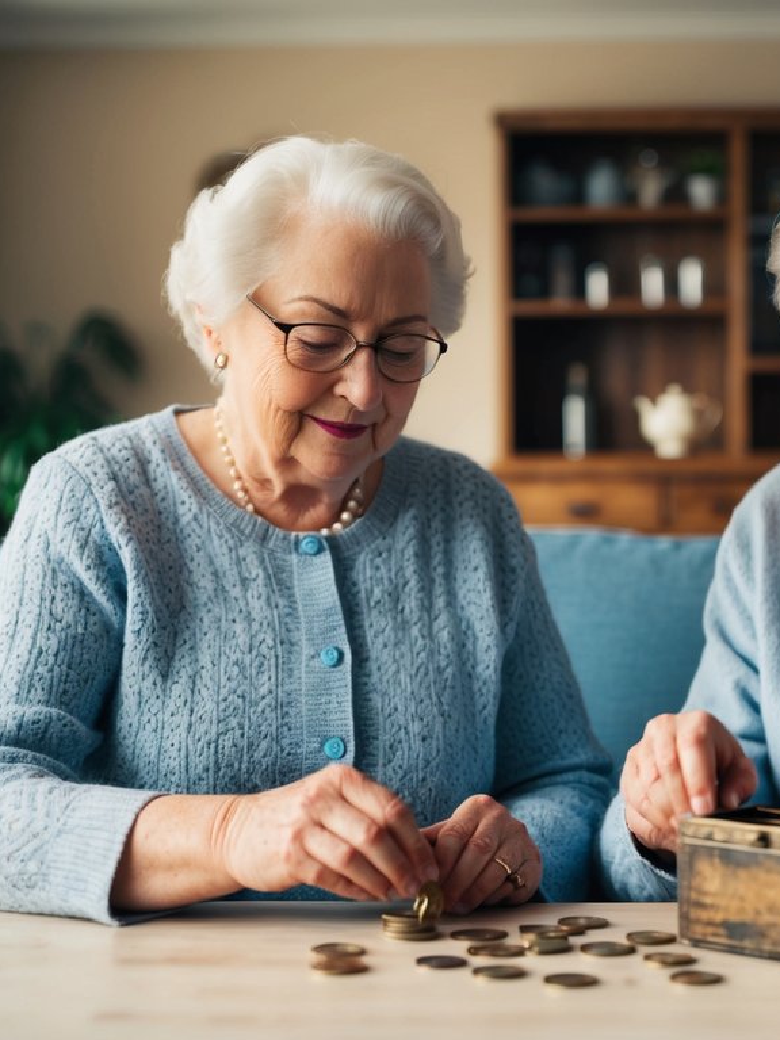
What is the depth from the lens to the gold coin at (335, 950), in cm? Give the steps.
Edge pixels: (311, 948), (366, 950)
True size across the view ~ 3.9 cm
Size in the image = sqrt((366 - 311)**2 + (950 - 948)**2) = 55 px
Focal length ~ 1460 px
Distance = focal length * true size / size in the image = 1460 * 3.9 / 55 = 103.5 cm
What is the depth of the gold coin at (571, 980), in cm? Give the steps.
Edge pixels: (543, 981), (600, 981)
True size across the view ~ 3.7 cm
Size in the image = 600 - 543 = 57 px
Distance = focal length * true size / size in the image = 1460 * 3.7 / 57 = 94.8 cm
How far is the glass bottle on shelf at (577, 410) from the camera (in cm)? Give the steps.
Edge pixels: (577, 361), (577, 458)
True size across the view ~ 38.8 cm
Size in the image = 458 - 361 = 97 px
Distance = focal length * true size / size in the image = 1460 * 38.8 / 97 = 584.0 cm
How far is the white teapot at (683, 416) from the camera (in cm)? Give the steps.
Edge pixels: (637, 421), (721, 421)
True size across the view ~ 32.5 cm
Size in the image = 721 - 637 = 84 px
Distance = focal length * true size / size in the image = 1460 * 32.5 / 84 = 564.9 cm
